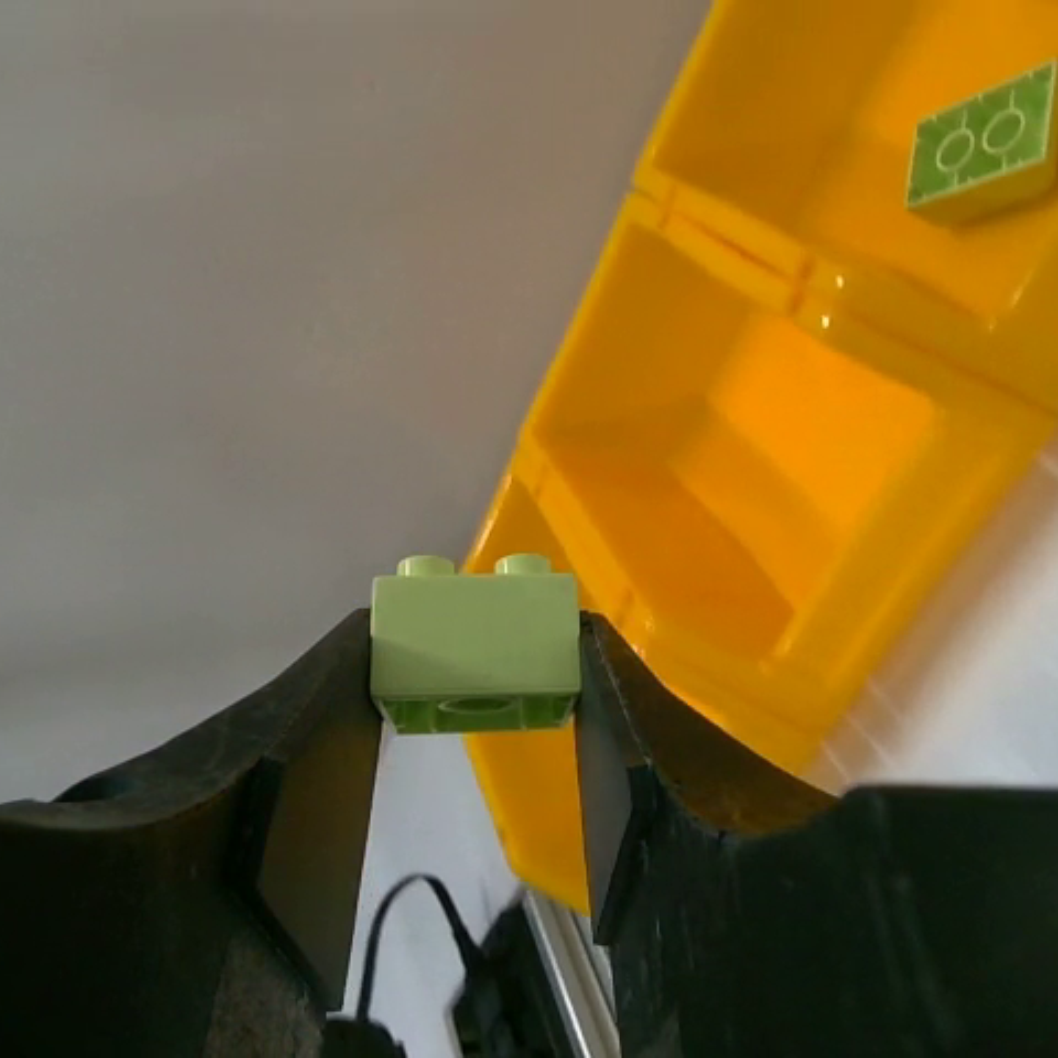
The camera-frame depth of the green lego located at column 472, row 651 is 130mm.
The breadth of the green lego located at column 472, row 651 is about 31mm.
